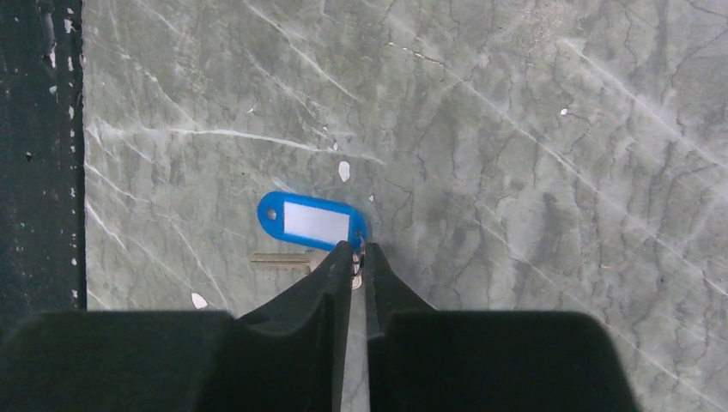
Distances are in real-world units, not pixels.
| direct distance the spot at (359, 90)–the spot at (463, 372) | 12.5 centimeters |
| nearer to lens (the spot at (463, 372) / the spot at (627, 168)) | the spot at (463, 372) |
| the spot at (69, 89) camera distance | 17.5 centimeters |
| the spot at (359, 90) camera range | 14.1 centimeters |
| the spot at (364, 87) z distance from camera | 14.0 centimeters |
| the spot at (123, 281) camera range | 20.0 centimeters |
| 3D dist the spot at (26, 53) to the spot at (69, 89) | 2.7 centimeters |
